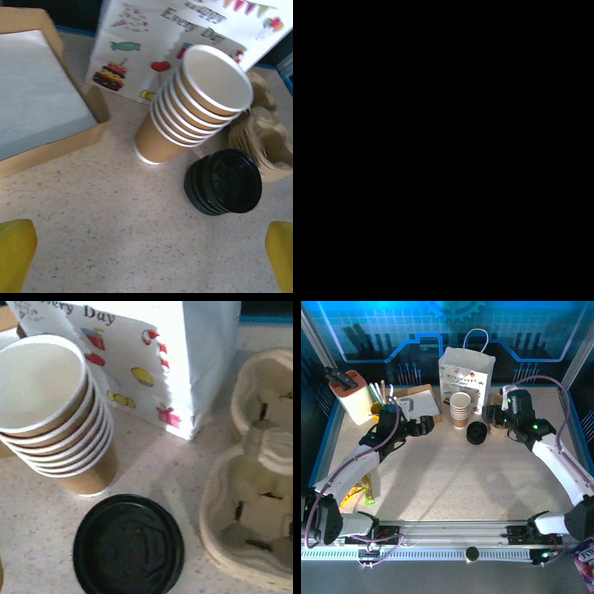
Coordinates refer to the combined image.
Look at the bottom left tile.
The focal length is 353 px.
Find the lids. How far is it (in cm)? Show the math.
Position in the image: (128, 551)
Opposite edges: (86, 593), (168, 511)
Size in pixels = sqrt((168 - 86)^2 + (593 - 511)^2) = 116 px
Real size: about 9.2 cm
Depth = focal length * real size / size in pixels = 353 * 9.2 / 116 = 28.0 cm
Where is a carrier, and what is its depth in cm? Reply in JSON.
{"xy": [281, 479], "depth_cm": 29.9}
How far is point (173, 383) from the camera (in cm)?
32.5
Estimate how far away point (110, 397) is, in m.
0.432
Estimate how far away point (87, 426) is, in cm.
26.9
